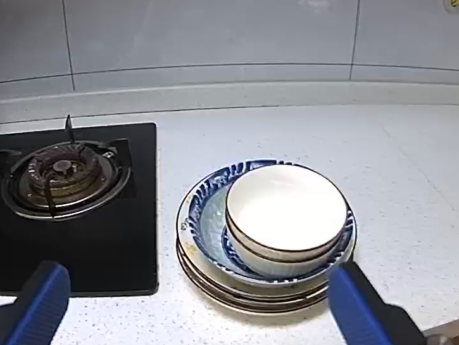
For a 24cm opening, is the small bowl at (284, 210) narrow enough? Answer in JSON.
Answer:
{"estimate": true}
